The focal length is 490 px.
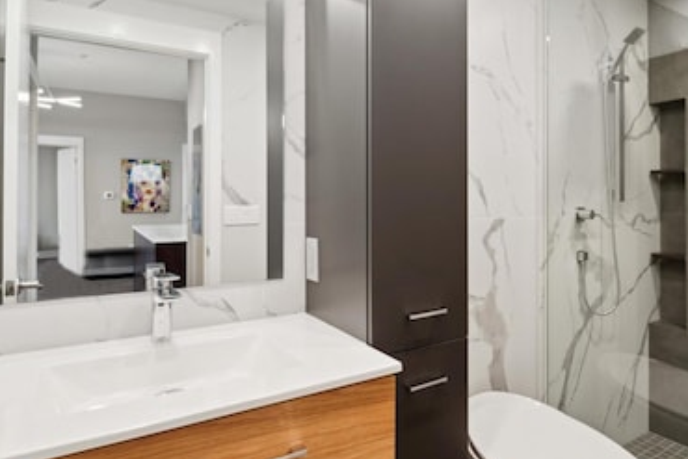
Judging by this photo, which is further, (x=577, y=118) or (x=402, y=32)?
(x=577, y=118)

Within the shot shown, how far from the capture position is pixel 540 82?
2066mm

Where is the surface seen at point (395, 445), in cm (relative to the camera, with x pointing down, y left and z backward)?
(53, -14, -126)

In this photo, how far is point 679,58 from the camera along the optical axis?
1592 mm

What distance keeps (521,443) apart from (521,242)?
2.60 feet

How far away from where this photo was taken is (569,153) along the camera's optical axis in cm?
200

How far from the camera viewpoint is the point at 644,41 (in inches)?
67.8

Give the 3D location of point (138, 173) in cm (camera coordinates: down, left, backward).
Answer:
(-17, 56, -151)

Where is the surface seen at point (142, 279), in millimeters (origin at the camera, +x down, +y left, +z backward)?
(132, 536, -1480)

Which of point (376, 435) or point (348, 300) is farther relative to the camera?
point (348, 300)

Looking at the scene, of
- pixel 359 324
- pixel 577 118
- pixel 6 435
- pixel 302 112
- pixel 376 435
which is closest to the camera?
pixel 6 435

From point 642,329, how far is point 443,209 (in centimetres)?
114

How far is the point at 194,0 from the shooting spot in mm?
1493

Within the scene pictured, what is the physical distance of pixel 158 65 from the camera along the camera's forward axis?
1.49 m

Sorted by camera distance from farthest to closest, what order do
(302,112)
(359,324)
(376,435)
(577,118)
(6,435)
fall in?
(577,118)
(302,112)
(359,324)
(376,435)
(6,435)

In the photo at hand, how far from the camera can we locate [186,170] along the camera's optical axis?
5.03ft

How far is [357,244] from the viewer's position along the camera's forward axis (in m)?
1.36

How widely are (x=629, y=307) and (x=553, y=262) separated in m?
0.36

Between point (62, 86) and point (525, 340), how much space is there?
6.19ft

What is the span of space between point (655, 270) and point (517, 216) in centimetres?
59

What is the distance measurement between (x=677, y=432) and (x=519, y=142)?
1295 millimetres

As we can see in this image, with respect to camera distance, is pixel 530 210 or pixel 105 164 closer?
pixel 105 164

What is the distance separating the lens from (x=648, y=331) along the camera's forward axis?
6.07 feet
